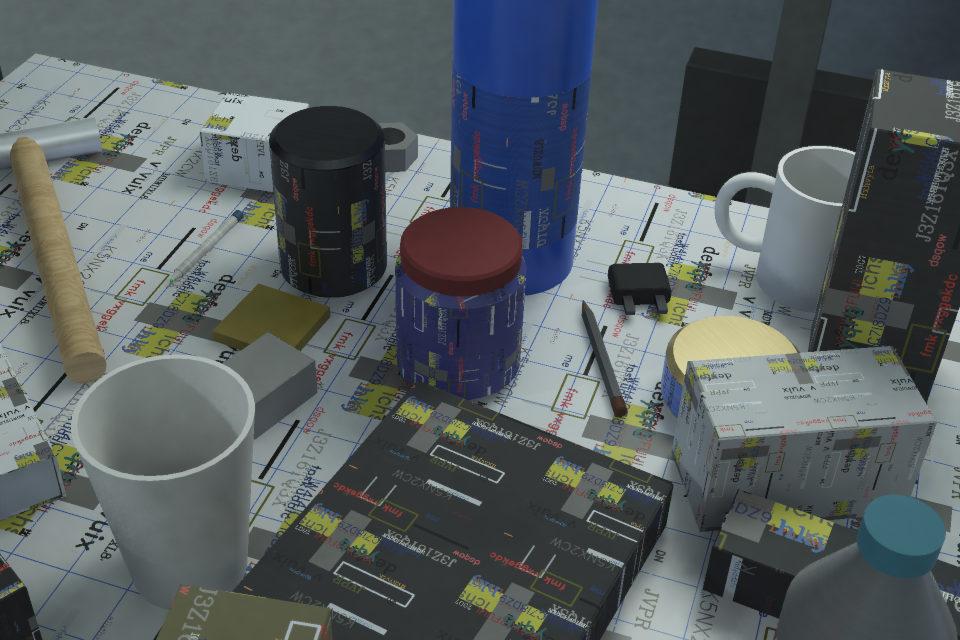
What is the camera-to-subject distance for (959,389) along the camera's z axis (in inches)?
32.78

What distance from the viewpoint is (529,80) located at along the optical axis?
784 millimetres

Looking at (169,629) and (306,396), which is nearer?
(169,629)

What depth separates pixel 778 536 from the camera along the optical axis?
68.6 centimetres

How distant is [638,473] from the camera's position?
720 mm

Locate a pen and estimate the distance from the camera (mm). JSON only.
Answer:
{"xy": [207, 245], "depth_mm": 914}

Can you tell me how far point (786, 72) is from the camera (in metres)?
2.034

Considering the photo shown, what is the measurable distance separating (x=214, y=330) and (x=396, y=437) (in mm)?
174

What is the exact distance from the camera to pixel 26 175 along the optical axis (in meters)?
0.941

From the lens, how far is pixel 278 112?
0.978m

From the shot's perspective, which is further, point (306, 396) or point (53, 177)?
point (53, 177)

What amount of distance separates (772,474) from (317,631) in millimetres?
322

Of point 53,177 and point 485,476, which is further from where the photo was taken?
point 53,177

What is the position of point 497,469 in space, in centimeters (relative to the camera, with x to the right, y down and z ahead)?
(1.0, 8.2, 71.9)

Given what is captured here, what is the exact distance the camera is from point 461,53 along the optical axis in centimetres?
79.8

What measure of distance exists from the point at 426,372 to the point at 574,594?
0.632 feet

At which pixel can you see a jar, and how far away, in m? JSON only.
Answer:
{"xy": [460, 301], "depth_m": 0.756}

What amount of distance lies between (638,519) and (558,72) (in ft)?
0.898

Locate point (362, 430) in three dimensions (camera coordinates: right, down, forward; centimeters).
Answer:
(-7.1, 6.7, 78.9)
